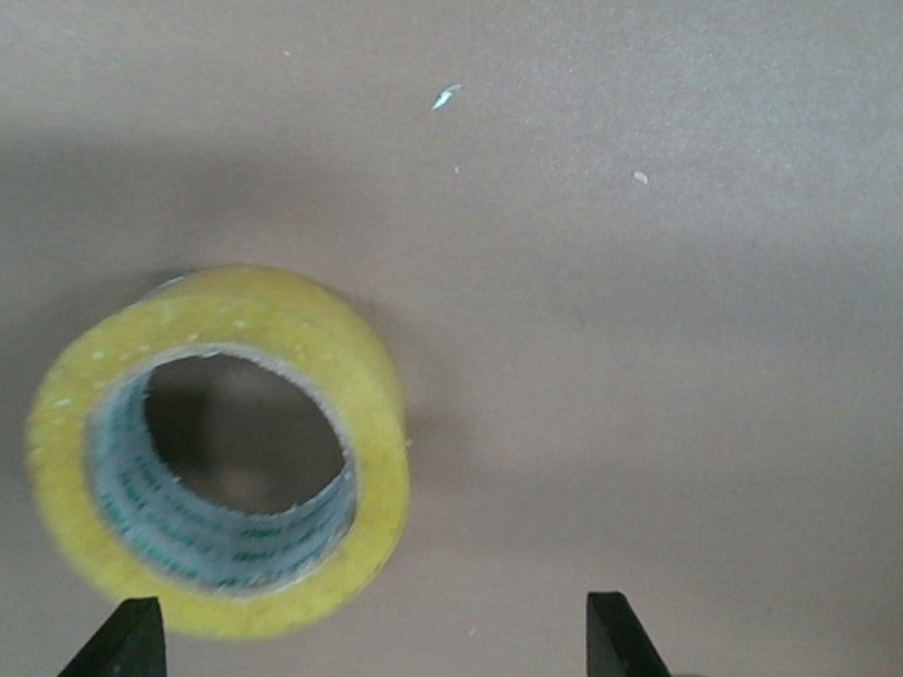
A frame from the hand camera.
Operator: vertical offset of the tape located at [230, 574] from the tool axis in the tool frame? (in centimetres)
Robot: down: 2.1 cm
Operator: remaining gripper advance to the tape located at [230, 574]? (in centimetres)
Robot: approximately 6.4 cm
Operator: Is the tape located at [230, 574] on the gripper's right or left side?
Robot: left
